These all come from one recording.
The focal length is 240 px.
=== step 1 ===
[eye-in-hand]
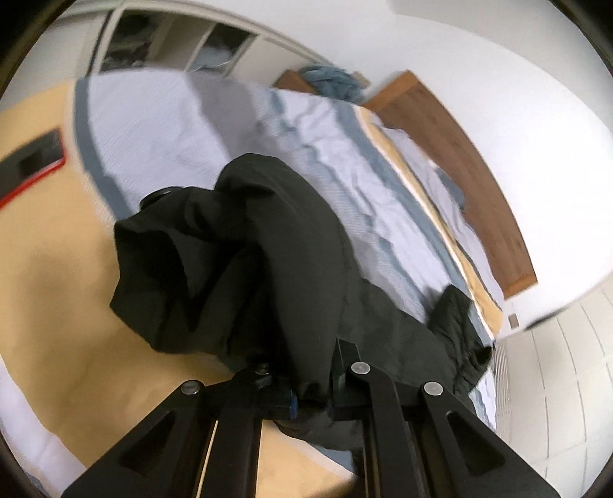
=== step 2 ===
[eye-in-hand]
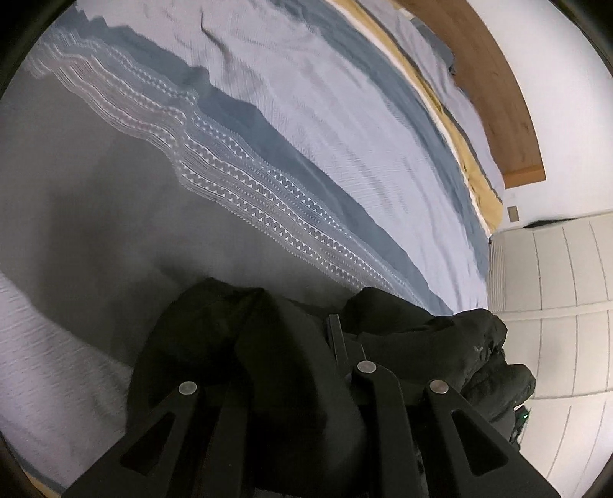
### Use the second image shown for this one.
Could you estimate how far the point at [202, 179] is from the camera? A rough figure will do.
Roughly 16 cm.

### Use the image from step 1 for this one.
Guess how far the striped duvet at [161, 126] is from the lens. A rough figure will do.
Roughly 23 cm.

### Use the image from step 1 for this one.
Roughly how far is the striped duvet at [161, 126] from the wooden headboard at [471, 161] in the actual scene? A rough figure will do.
167 cm

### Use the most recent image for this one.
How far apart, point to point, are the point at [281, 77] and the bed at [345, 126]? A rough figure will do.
Around 11 cm, point to point.

